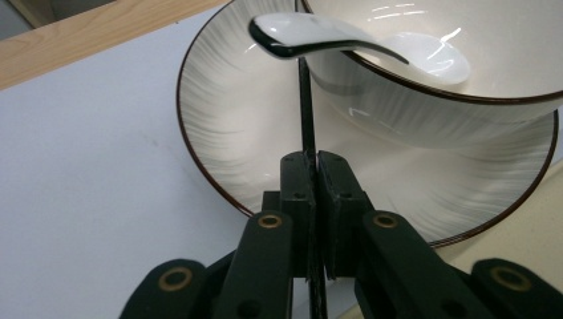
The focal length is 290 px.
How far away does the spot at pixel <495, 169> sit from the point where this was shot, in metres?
~0.126 metres
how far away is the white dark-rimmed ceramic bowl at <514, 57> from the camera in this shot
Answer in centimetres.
~12.9 centimetres
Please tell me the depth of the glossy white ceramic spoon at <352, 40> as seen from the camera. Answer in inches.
~3.3 inches
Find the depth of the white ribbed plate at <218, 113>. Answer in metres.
~0.155 metres
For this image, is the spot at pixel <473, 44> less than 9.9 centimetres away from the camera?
No
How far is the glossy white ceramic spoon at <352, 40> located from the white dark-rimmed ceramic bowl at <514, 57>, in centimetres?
~9.6 centimetres
